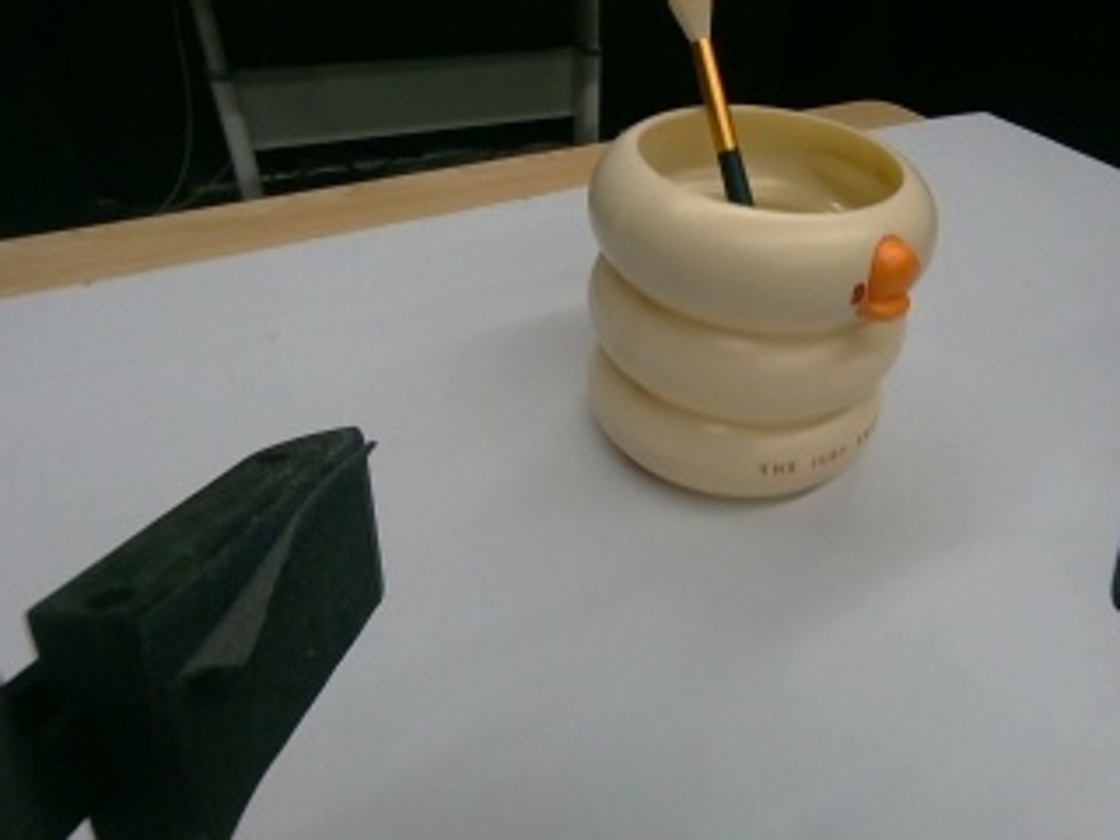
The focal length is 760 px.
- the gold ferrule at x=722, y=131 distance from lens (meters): 0.223
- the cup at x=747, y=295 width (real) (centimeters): 9.2
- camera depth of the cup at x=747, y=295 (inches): 7.6
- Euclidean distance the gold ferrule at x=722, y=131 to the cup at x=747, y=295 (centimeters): 6.2
